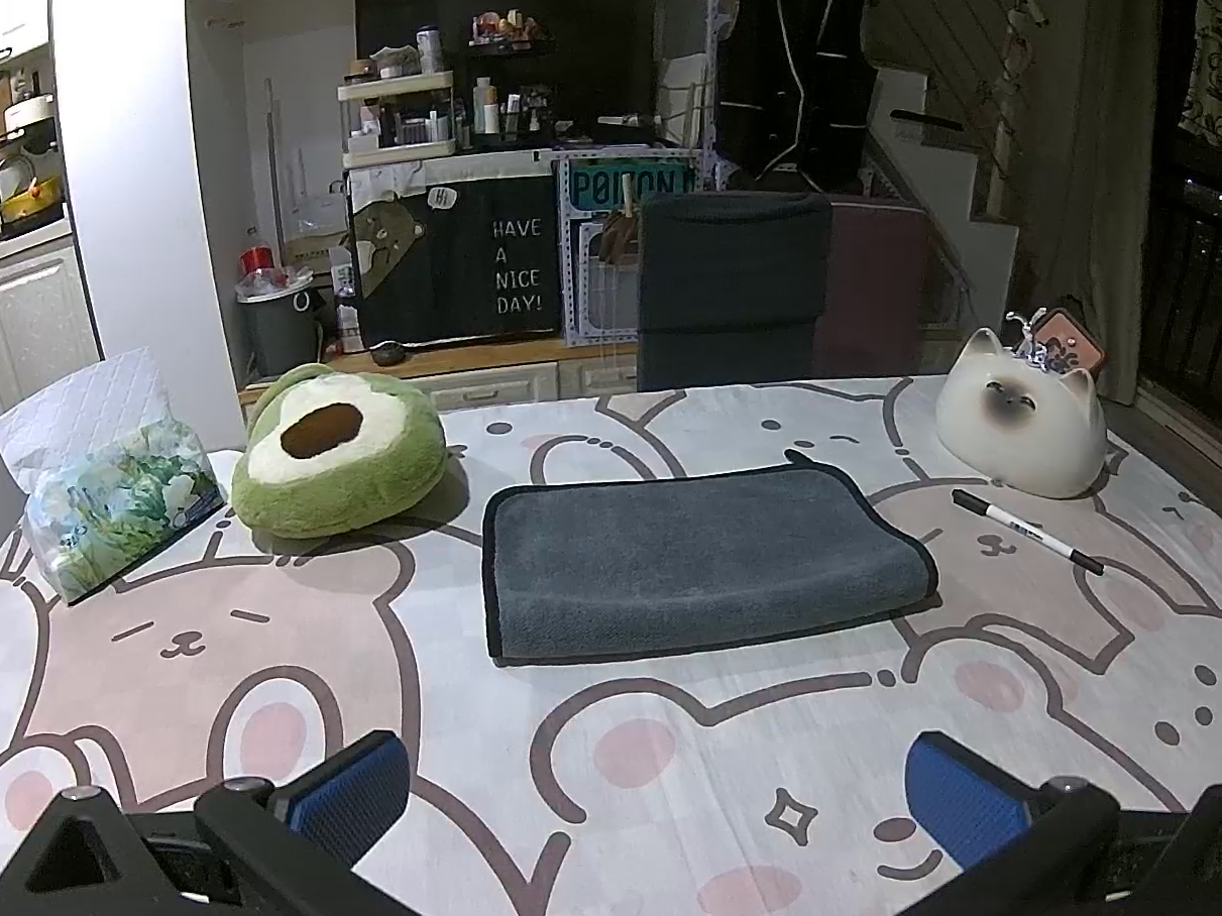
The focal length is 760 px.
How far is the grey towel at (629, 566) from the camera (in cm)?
54.8
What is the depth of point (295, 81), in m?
1.870
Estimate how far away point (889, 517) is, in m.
0.604
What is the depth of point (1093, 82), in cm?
226.6
